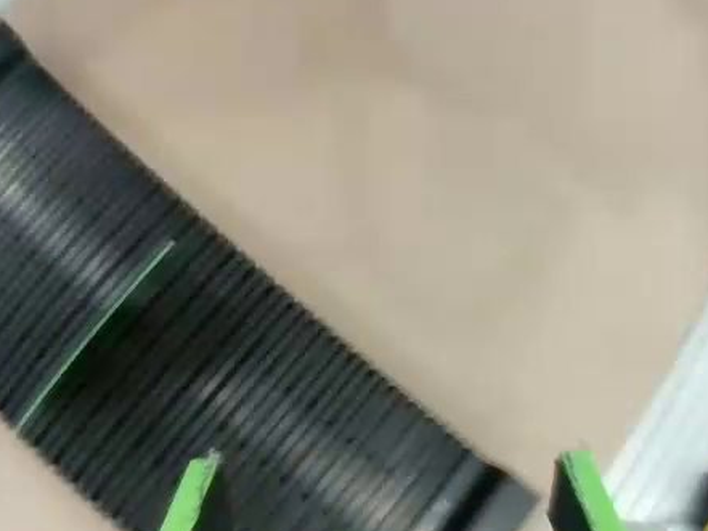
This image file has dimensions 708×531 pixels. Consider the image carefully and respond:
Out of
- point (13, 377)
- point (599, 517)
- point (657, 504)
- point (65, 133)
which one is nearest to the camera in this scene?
point (599, 517)

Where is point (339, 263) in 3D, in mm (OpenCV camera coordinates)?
(-10, -1, 388)

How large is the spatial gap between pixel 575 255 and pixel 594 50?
0.215 metres

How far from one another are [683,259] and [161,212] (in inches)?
16.67

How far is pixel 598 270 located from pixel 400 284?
0.166 metres

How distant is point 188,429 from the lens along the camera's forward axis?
0.323m

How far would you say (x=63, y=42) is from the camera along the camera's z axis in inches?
15.07

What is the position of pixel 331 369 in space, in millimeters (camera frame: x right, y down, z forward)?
(-14, 63, 348)

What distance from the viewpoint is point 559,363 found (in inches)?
15.95

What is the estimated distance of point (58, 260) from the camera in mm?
328

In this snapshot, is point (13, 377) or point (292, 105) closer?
point (13, 377)

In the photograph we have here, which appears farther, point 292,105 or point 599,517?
point 292,105

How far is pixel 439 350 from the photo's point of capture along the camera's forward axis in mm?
388

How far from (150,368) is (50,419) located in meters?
0.071

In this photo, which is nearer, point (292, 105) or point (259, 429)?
point (259, 429)

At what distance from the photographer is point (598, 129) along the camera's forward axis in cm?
46.9

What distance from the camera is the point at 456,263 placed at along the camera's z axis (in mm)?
407

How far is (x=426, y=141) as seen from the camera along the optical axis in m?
0.426

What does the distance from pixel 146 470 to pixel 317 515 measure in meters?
0.104

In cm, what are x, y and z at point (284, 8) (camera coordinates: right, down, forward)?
(-5.7, -20.4, 43.0)

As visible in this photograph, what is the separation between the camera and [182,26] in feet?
1.336

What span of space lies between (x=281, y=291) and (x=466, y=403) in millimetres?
146

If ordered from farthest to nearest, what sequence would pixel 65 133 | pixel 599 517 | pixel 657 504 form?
pixel 657 504 > pixel 65 133 > pixel 599 517
